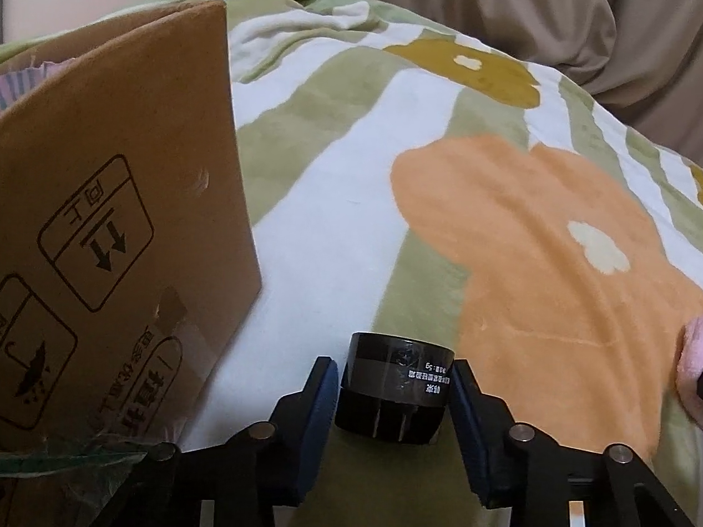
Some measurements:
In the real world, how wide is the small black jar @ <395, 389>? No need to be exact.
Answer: 3 cm
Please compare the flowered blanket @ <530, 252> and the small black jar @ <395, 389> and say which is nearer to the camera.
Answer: the small black jar
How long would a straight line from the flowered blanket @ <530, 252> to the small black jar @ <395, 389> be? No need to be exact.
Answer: 11 cm
